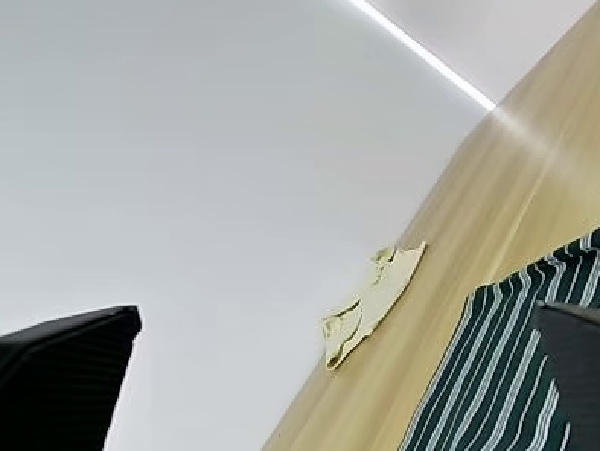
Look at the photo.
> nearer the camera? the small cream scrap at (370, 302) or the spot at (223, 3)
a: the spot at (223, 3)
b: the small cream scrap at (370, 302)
b
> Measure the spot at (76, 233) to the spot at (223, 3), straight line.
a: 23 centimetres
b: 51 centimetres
b
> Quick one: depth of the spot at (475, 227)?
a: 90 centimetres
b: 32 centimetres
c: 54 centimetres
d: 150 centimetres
c
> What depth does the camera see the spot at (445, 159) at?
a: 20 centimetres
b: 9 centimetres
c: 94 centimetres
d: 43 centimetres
c
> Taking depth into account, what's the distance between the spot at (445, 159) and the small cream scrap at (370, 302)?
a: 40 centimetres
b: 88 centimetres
a
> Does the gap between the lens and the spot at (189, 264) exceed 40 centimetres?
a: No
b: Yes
b
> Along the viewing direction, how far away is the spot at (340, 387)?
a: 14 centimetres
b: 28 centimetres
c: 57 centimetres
c
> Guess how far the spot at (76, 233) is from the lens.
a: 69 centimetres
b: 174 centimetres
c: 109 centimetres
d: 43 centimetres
a
